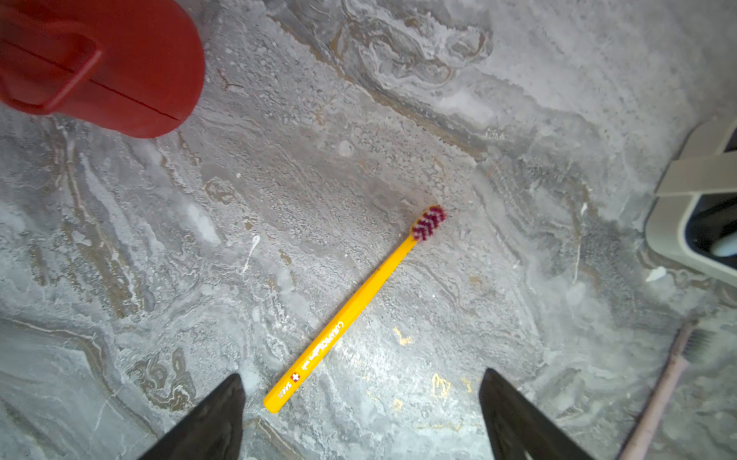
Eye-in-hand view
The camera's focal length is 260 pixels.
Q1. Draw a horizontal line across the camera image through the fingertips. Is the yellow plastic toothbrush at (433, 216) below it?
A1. no

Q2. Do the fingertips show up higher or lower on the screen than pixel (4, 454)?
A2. higher

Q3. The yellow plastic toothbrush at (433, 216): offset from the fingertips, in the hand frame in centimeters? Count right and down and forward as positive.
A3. (+4.6, -2.4, +8.9)

